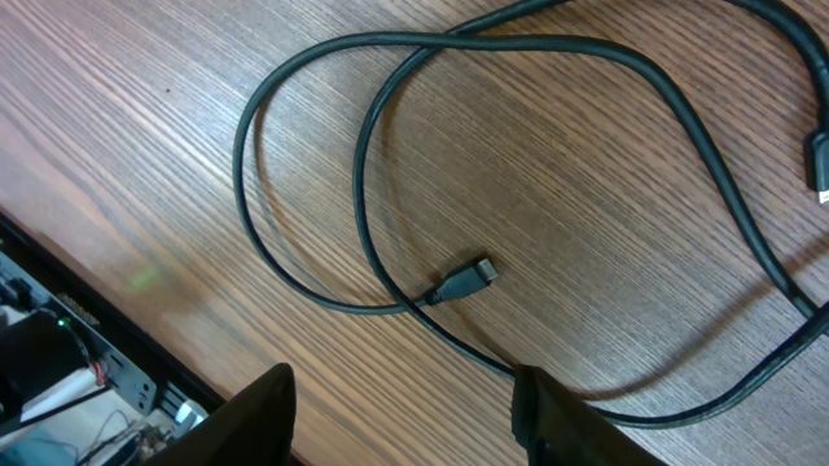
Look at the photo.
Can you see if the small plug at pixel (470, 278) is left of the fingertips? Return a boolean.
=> False
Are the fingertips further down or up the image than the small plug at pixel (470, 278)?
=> Down.
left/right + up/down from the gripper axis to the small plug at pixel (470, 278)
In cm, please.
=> Right: 3.0 cm, down: 3.8 cm.
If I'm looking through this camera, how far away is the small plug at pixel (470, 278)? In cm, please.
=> About 21.2 cm.
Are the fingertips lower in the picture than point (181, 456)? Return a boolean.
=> False.
